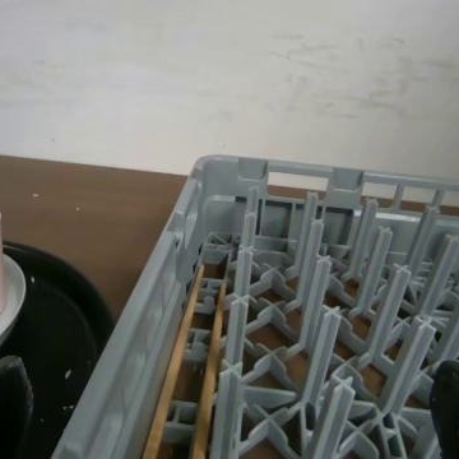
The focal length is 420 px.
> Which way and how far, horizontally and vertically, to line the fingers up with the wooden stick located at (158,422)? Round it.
4 centimeters left, 14 centimeters down
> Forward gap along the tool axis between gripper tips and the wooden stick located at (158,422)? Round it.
11 centimeters
